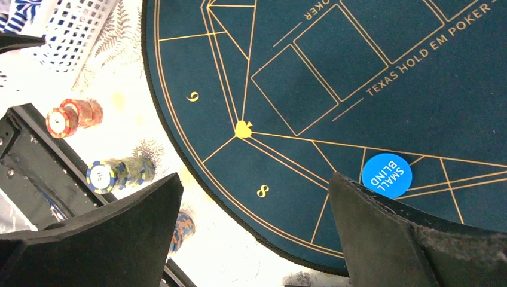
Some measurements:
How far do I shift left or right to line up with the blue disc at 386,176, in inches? 5.6 inches right
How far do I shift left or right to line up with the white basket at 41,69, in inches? 12.1 inches left
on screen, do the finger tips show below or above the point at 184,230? Above
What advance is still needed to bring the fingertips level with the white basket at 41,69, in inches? About 9.4 inches
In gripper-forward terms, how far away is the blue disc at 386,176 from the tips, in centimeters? About 7.3 centimeters
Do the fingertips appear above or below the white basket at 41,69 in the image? Below
